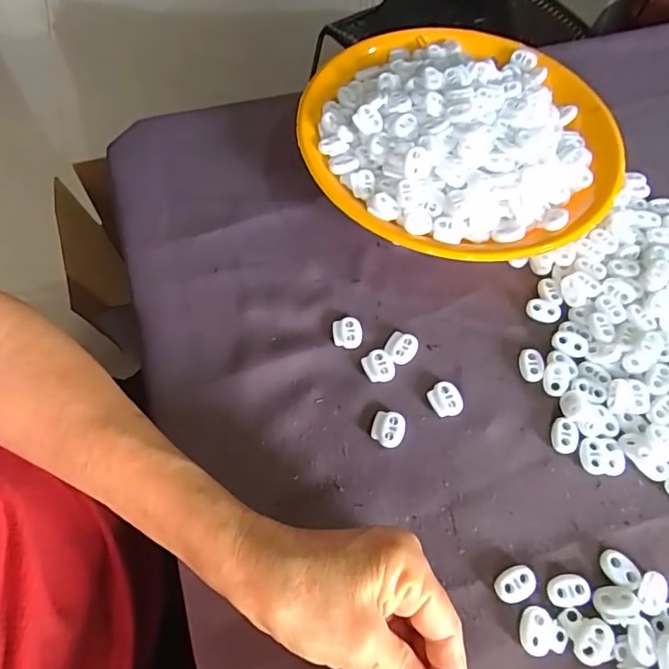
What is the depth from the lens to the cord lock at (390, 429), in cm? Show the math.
Edges: (388, 411), (388, 448)
Real size across the line of sight: about 2.3 cm
Apparent size = 448 - 411 = 37 px
Focal length: about 510 px
Distance = focal length * real size / apparent size = 510 * 2.3 / 37 = 31.7 cm
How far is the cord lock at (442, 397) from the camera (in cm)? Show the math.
Edges: (437, 382), (453, 416)
Real size across the line of sight: about 2.4 cm
Apparent size = sqrt((453 - 437)^2 + (416 - 382)^2) = 38 px
Distance = focal length * real size / apparent size = 510 * 2.4 / 38 = 32.2 cm
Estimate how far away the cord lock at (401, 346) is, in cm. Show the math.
Edges: (413, 335), (394, 363)
Real size across the line of sight: about 2.2 cm
Apparent size = sqrt((413 - 394)^2 + (363 - 335)^2) = 34 px
Distance = focal length * real size / apparent size = 510 * 2.2 / 34 = 33.0 cm
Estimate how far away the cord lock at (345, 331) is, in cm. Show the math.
Edges: (347, 316), (347, 349)
Real size across the line of sight: about 2.2 cm
Apparent size = 349 - 316 = 33 px
Distance = focal length * real size / apparent size = 510 * 2.2 / 33 = 34.0 cm
